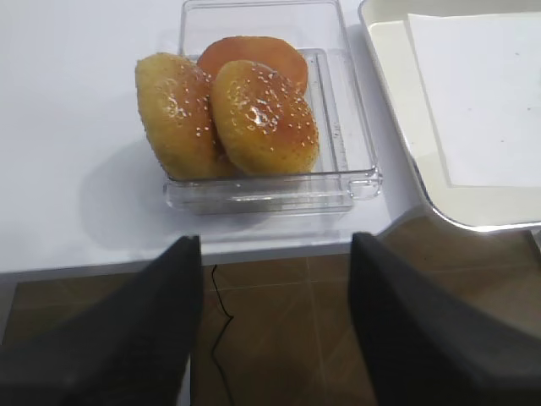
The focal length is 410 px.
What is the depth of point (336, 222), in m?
0.296
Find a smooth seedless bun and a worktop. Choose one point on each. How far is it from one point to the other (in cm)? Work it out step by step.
Smooth seedless bun: at (253, 52), depth ≈ 35.6 cm
Worktop: at (75, 101), depth ≈ 36.2 cm
Gap across the image ≈ 15.9 cm
Depth gap = 36.2 - 35.6 = 0.6 cm
Distance = √(gap across the image² + depth gap²) = √(15.9² + 0.6²) = 15.9 cm
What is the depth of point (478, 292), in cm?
118.0
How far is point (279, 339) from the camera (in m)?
1.101
